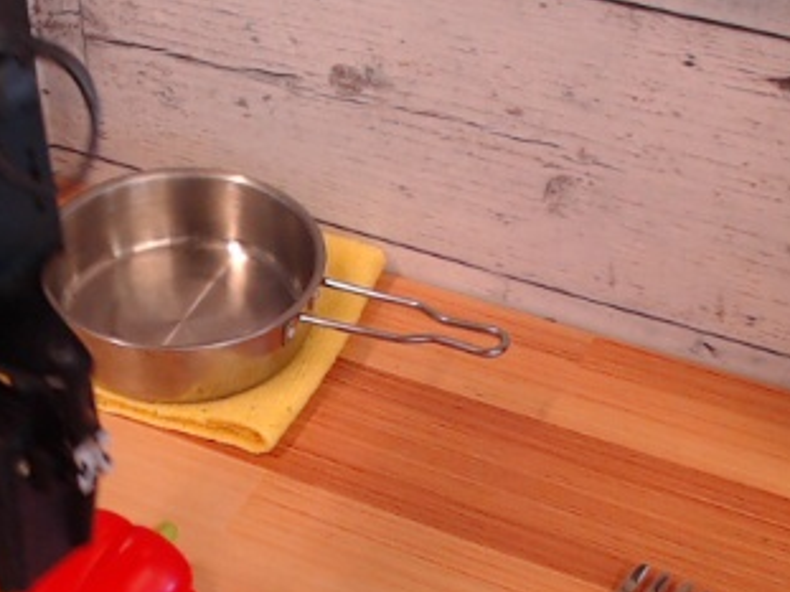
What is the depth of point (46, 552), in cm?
35.2
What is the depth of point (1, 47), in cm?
32.0
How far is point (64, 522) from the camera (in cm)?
35.4
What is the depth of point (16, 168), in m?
0.324
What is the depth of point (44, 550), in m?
0.351
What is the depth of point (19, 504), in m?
0.325
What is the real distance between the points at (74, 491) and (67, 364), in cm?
5.2
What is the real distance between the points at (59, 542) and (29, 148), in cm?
8.9
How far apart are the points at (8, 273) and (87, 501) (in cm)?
5.4
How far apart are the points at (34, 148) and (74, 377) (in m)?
0.055
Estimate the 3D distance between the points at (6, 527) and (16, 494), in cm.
1.2
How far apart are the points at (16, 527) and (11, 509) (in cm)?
0.6
